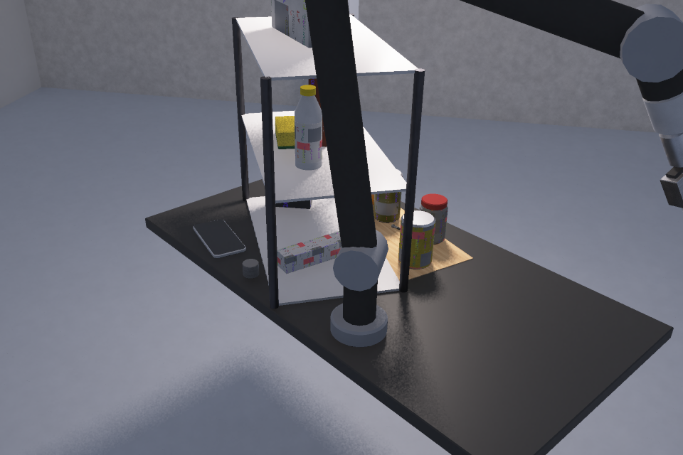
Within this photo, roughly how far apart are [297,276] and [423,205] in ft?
1.09

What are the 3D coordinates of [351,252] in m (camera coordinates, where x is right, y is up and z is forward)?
(0.016, -0.043, 1.130)

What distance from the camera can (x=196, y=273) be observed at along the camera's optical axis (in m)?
2.81

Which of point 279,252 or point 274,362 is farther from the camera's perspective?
point 274,362

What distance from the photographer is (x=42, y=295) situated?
2.65 meters

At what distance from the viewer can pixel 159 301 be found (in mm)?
2625

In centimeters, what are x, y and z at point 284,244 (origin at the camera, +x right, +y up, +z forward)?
(-12.9, -3.8, 152.4)

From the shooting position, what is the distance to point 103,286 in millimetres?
2713

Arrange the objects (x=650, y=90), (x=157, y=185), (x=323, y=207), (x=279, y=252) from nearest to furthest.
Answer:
(x=650, y=90) → (x=279, y=252) → (x=323, y=207) → (x=157, y=185)

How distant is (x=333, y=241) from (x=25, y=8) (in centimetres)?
427.6

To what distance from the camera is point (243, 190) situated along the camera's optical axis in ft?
5.61

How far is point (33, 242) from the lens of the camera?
3.01 m

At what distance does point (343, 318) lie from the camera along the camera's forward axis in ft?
4.04

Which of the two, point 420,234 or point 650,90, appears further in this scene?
point 420,234

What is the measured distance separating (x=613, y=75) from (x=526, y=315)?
3.46 m

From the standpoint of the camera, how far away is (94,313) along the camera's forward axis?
254.8 centimetres

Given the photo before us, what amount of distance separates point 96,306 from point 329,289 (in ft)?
5.08

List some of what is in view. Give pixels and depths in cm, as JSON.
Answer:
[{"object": "phone", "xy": [219, 238], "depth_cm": 153.9}, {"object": "bottle", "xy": [308, 130], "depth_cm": 129.2}]
